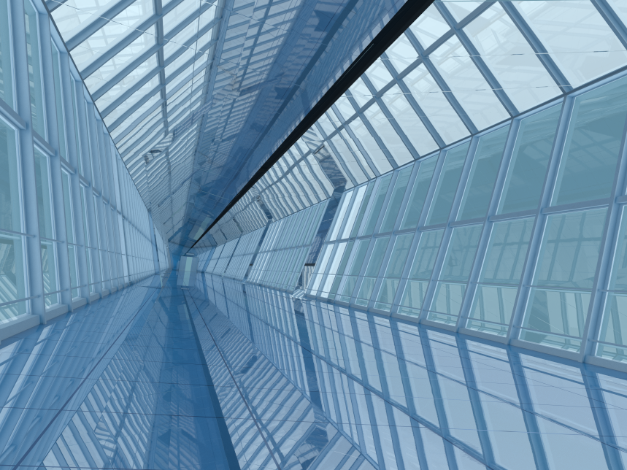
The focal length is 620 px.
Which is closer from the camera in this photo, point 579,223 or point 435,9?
point 435,9

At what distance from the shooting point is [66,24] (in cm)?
992

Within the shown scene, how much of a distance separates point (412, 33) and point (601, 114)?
40641 mm

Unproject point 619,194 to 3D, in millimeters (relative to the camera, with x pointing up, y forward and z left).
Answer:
(590, 9303, -4537)

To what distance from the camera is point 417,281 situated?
34185 mm

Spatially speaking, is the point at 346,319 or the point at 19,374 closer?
the point at 19,374

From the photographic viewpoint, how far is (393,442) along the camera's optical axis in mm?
3568

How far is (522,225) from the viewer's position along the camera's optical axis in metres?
37.1

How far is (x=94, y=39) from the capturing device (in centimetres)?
1028

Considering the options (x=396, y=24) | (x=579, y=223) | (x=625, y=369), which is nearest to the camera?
(x=396, y=24)

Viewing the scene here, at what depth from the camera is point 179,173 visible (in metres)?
23.6

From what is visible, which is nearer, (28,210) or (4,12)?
(28,210)

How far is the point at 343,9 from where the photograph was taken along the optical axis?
6.60 metres

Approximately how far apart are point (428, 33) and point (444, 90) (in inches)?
126

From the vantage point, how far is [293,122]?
39.5 ft

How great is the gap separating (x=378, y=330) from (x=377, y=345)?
9.31 ft

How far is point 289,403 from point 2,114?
4697mm

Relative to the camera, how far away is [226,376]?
5.17 metres

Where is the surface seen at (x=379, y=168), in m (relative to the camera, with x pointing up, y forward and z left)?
(2.14, 20.42, -2.15)

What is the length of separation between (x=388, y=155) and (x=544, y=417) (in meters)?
13.3

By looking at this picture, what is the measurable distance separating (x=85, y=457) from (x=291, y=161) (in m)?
14.2

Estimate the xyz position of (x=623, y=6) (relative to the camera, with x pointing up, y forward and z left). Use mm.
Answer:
(2570, 6722, -3619)

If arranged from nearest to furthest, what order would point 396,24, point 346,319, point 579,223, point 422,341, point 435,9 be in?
point 435,9
point 396,24
point 422,341
point 346,319
point 579,223
